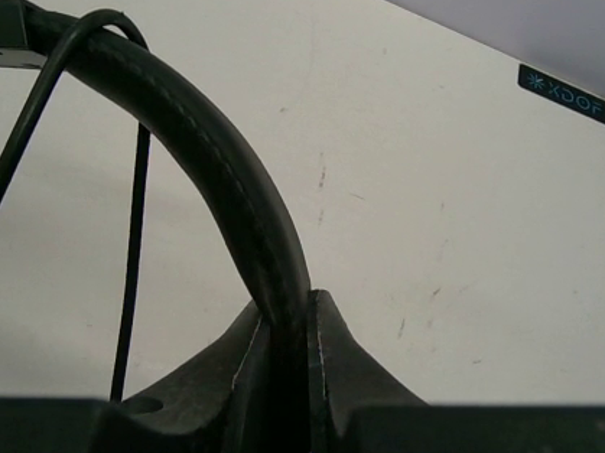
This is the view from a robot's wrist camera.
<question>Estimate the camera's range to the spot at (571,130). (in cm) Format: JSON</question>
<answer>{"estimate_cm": 56}</answer>
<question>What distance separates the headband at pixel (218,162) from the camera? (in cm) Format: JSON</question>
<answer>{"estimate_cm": 11}</answer>
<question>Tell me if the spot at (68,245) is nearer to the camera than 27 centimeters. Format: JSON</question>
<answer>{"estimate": false}</answer>
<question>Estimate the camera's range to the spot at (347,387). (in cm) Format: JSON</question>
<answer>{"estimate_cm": 9}</answer>
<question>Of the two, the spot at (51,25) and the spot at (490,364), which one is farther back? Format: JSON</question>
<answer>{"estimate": "spot at (490,364)"}</answer>
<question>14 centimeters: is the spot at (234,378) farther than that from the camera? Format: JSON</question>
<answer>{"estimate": false}</answer>
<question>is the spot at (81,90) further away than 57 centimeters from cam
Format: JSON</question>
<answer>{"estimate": false}</answer>
